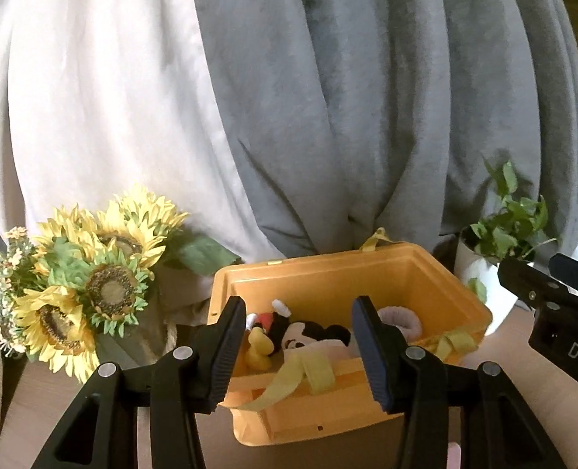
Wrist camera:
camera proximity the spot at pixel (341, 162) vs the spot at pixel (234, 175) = The spot at pixel (341, 162).
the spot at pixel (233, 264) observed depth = 37.2 cm.
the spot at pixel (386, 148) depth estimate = 36.8 cm.
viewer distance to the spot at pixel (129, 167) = 32.2 cm.
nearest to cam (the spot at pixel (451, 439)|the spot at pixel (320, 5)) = The spot at pixel (451, 439).
